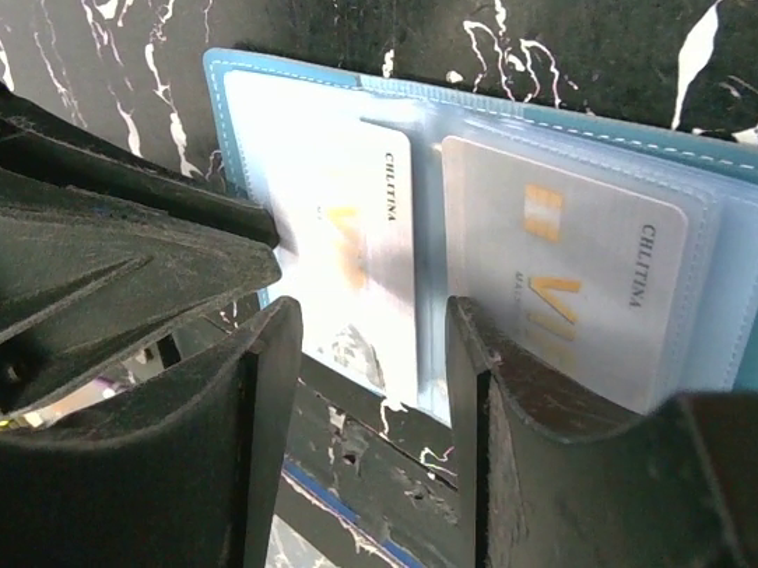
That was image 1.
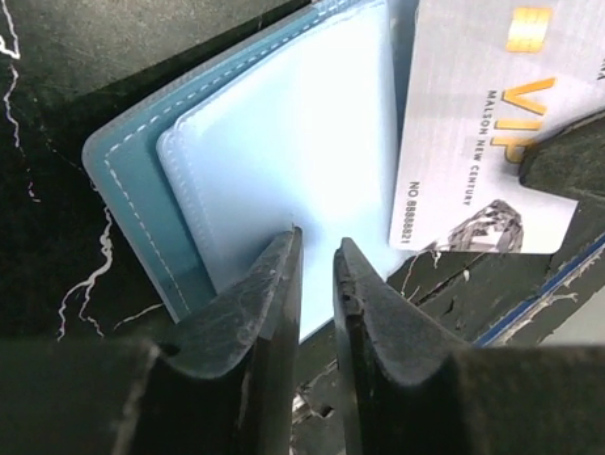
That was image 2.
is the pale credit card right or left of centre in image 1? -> Right
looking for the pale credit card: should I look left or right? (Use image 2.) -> Right
